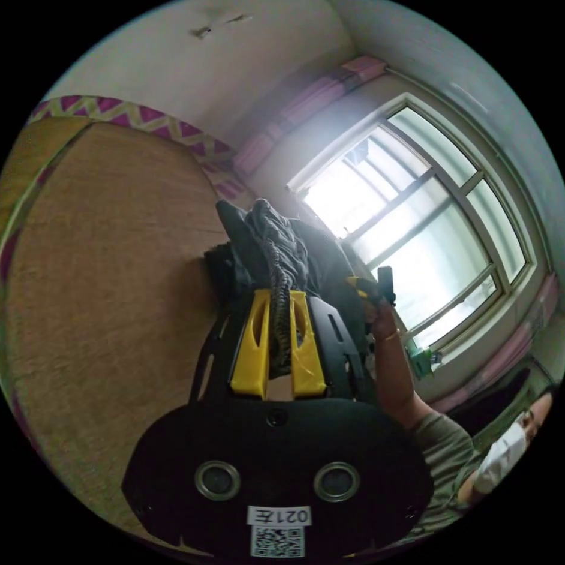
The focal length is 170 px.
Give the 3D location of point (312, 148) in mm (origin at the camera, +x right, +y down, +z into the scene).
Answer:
(274, -1257, 1296)

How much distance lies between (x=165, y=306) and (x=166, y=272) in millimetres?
105

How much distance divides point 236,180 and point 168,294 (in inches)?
58.11

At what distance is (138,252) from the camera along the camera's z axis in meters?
0.35

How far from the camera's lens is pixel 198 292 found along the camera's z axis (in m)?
0.43

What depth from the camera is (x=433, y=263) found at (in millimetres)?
1038

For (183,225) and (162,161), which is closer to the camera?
(183,225)

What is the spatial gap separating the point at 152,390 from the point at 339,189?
180.8 centimetres

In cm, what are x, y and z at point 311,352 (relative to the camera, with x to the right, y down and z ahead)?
(1.4, 3.3, 7.5)

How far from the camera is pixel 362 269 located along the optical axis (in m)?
1.24

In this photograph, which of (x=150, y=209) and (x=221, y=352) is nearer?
(x=221, y=352)

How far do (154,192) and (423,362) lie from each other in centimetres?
178.1

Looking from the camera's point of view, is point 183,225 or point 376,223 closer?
point 183,225

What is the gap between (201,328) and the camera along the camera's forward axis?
0.37 m

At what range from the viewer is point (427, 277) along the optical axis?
1.05m

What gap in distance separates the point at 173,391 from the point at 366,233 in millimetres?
1511

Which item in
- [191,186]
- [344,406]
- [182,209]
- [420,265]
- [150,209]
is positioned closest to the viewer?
[344,406]

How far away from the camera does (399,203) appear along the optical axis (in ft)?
3.74

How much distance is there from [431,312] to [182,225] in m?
1.66

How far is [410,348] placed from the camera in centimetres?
101.2

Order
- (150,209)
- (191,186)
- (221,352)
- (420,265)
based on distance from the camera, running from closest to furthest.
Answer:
(221,352), (150,209), (191,186), (420,265)

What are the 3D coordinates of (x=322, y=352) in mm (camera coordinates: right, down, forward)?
(19, 32, 74)

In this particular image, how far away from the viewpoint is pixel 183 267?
44.4 centimetres
